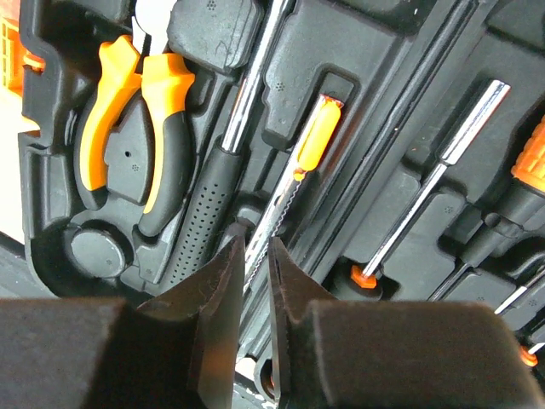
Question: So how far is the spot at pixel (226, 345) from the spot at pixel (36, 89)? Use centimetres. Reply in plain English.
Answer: They're about 13.8 cm apart.

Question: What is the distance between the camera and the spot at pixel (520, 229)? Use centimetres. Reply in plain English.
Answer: Roughly 13.4 cm.

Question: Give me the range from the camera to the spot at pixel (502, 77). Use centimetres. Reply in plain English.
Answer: I'd estimate 12.4 cm.

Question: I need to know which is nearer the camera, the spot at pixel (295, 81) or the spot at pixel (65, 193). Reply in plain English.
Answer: The nearer one is the spot at pixel (295, 81).

